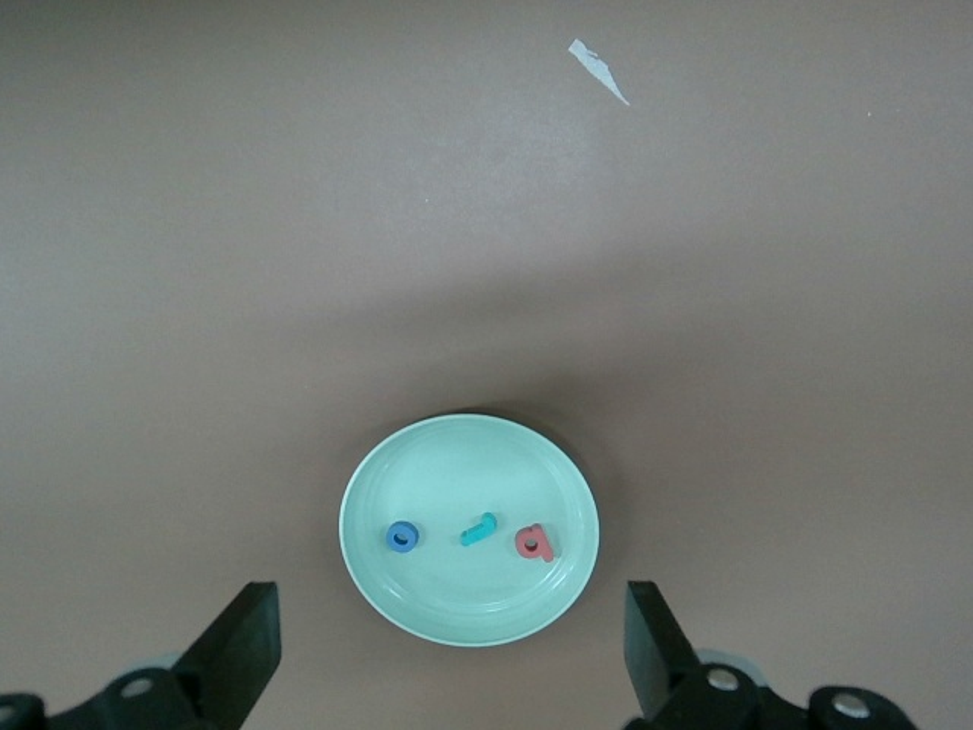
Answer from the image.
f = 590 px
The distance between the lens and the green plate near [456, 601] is 0.482 metres.
